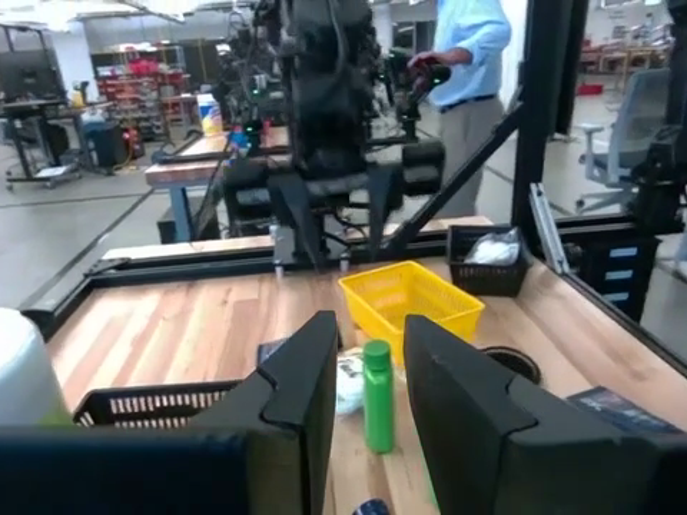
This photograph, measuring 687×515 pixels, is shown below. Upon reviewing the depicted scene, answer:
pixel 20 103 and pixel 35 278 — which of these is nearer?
pixel 35 278

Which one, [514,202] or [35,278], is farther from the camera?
[35,278]

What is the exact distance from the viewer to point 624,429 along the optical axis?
1.361 feet

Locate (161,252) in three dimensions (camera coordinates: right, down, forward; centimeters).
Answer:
(-37.5, -1.0, 94.1)

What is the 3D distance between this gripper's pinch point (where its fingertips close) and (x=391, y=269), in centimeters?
56.8

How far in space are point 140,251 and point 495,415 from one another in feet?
3.268

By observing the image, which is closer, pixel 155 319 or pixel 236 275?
pixel 155 319

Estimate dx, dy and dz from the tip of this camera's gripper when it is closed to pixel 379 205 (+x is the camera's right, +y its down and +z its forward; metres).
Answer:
(0.023, -0.063, 0.272)

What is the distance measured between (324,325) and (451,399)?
0.033 meters

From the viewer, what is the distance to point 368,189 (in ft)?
1.272

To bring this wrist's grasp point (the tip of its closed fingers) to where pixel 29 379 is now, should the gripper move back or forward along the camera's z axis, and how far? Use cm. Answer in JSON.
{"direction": "forward", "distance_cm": 9.3}

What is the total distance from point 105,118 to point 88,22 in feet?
3.015

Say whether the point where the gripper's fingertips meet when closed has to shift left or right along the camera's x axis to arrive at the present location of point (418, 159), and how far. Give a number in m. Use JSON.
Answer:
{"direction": "right", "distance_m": 0.055}

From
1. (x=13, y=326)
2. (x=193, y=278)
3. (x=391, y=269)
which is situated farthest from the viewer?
(x=193, y=278)

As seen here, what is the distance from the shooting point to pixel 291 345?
0.086 m

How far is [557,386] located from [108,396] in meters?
0.463

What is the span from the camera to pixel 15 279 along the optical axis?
2886mm

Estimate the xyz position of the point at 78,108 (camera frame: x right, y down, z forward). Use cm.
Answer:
(-272.0, -153.1, 464.7)

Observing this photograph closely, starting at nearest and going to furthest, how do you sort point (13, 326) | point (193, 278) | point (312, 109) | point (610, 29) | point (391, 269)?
point (13, 326), point (312, 109), point (391, 269), point (193, 278), point (610, 29)

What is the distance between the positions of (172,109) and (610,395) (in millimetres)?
5116

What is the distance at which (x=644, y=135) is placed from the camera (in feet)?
10.841

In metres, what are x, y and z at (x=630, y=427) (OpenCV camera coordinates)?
(0.254, 0.151, 0.414)

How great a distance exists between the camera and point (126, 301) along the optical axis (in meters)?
0.757

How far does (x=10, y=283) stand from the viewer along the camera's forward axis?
2.825 meters

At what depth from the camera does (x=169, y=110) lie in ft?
15.812

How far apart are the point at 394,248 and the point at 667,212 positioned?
500 mm

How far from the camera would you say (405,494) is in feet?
1.261
